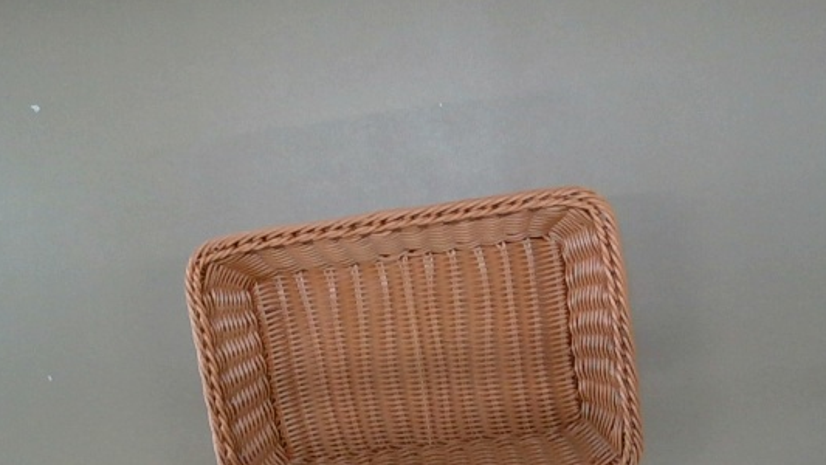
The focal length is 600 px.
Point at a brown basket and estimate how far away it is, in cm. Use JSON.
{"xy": [428, 357], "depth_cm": 53.4}
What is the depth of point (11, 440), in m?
0.560
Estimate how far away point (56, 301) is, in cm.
54.3
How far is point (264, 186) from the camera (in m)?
0.526
